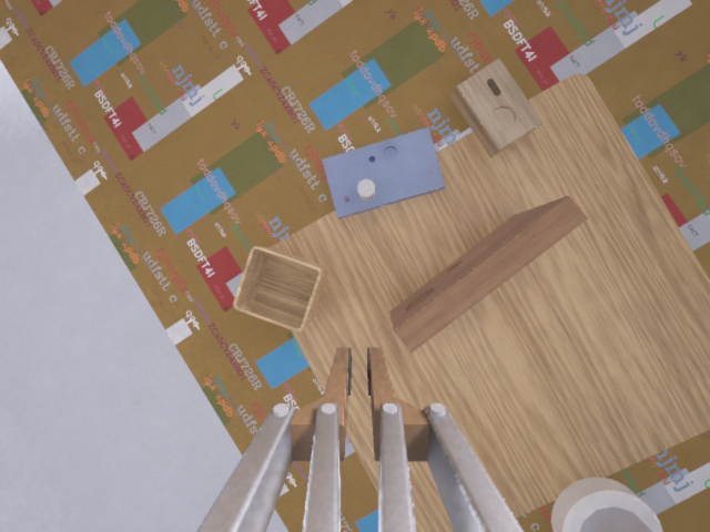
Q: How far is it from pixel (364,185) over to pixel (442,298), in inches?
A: 5
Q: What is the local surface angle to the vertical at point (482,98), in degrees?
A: 90
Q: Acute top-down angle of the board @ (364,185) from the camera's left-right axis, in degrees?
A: 15
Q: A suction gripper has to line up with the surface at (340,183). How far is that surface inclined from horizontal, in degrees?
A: 0
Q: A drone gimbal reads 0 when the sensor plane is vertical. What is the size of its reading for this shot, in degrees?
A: 85
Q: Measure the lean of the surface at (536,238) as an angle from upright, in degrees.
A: 90
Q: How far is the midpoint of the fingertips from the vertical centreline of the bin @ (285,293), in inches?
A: 3
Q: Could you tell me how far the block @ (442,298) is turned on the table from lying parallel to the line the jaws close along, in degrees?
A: 38
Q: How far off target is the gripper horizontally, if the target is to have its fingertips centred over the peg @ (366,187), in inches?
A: 5
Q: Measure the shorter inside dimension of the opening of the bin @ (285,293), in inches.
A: 2
